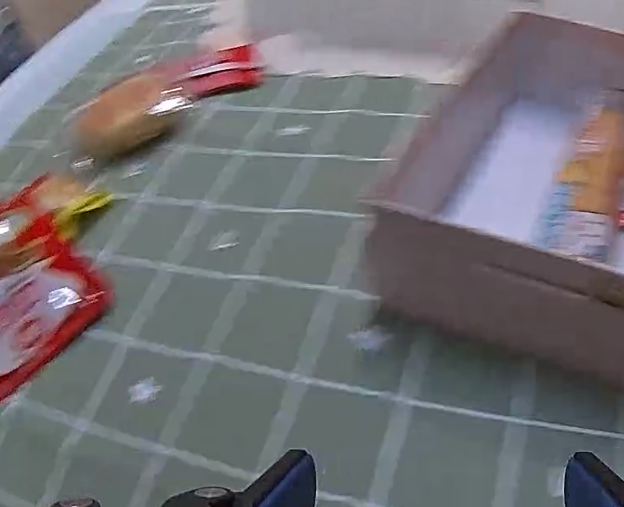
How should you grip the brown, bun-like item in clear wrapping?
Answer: Gently, without squashing it.
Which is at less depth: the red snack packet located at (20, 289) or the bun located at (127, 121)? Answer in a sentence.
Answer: The red snack packet is in front.
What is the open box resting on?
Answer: The open box is resting on a green checked tablecloth.
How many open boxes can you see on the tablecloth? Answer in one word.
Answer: One
